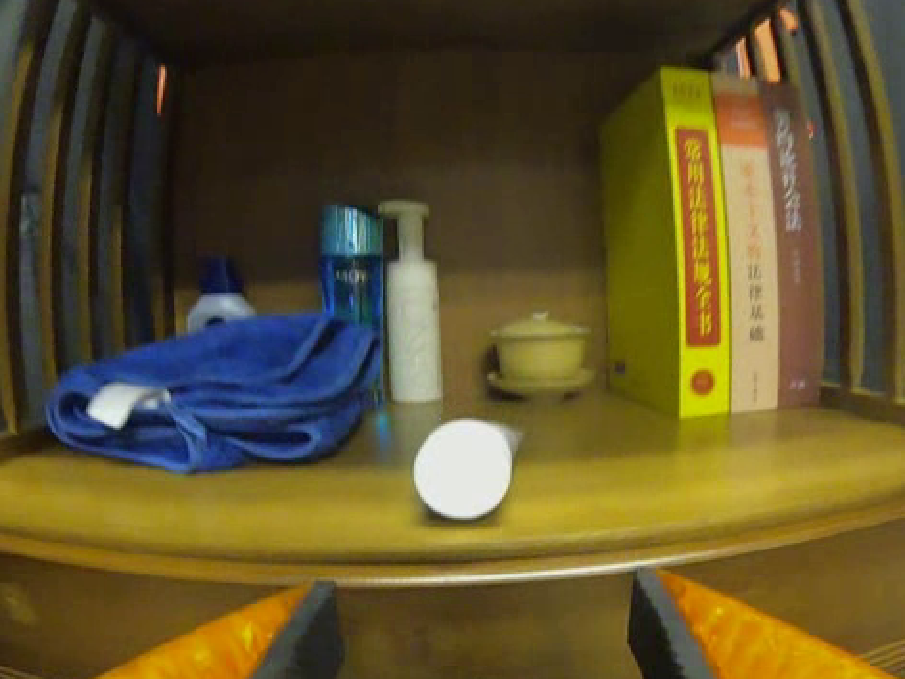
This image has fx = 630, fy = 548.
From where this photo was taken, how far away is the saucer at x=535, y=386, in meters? Somewhere near 0.546 meters.
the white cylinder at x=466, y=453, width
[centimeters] That'd be about 3.9 centimeters.
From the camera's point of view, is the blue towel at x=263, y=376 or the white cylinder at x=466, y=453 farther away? the blue towel
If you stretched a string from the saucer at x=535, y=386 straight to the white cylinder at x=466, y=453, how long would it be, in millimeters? 298 millimeters
